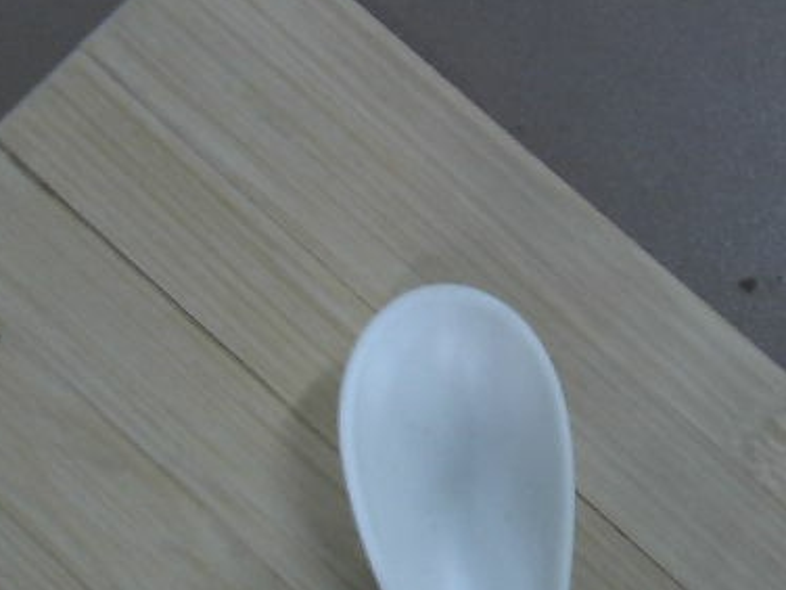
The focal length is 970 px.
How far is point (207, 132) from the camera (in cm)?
17.3
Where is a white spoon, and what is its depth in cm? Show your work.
Pixel: (450, 413)
Edge pixels: (380, 586), (566, 579)
Span in pixels = √((566 - 380)² + (586 - 579)²) = 186 px
True span ≈ 3.0 cm
Depth = focal length · true span / span in pixels = 970 · 3.0 / 186 = 15.6 cm
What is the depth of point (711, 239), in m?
0.19
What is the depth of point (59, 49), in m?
0.19
